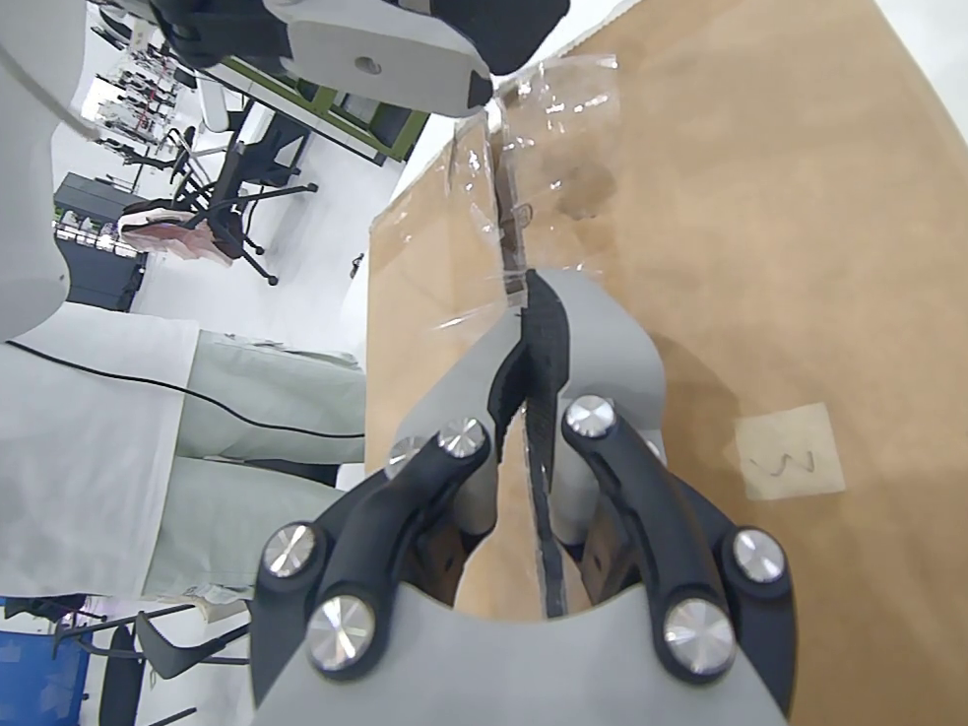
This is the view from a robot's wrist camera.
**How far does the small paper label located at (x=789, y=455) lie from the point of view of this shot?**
10.0 cm.

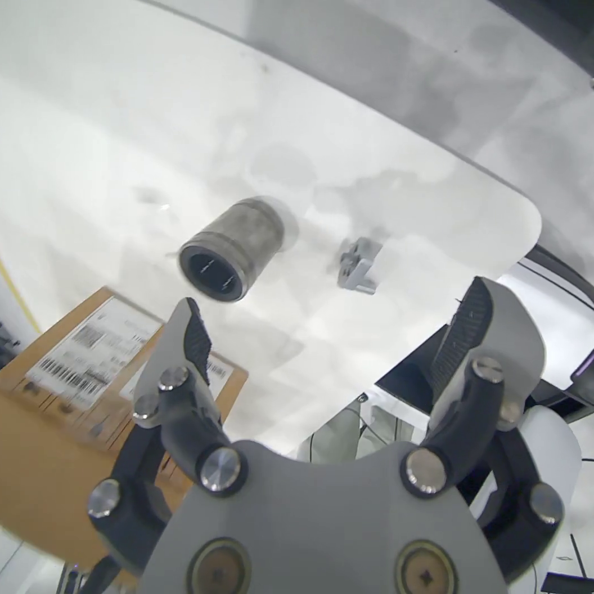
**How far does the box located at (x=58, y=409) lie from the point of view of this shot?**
25.7 cm.

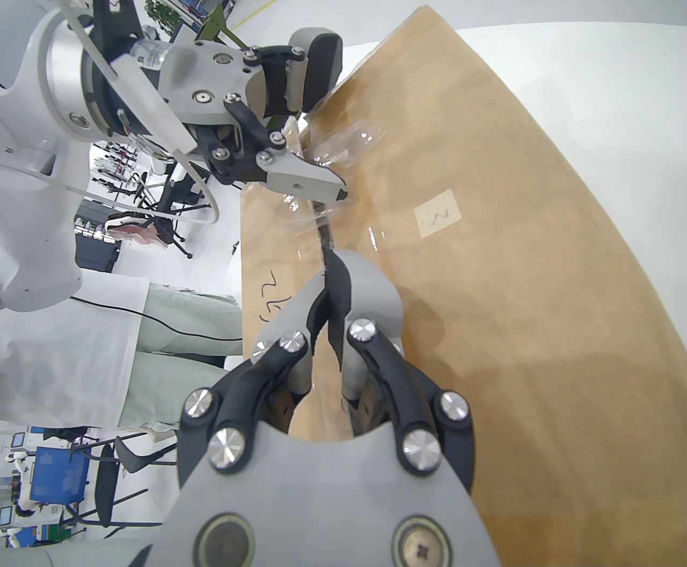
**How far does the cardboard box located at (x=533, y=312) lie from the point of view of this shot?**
8.9 cm.

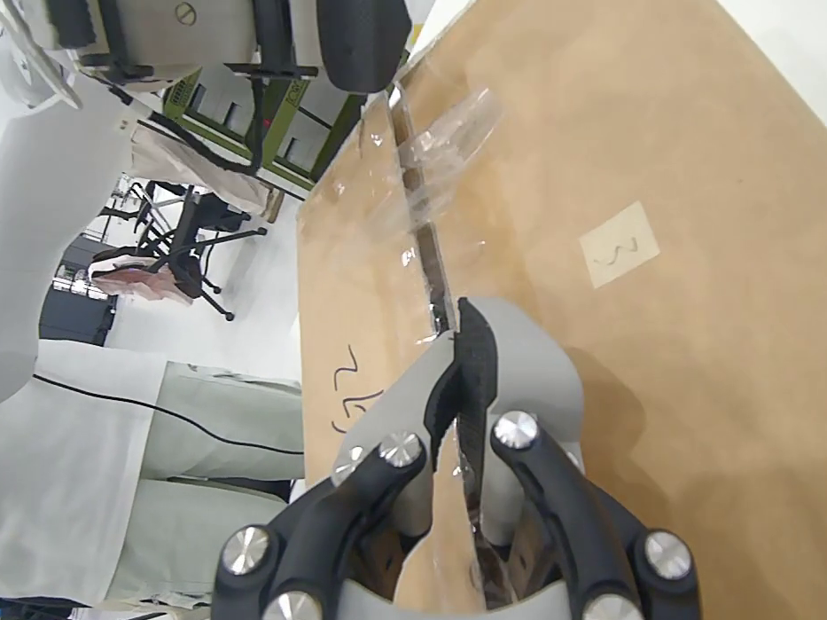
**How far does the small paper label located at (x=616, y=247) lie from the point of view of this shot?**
11.9 cm.

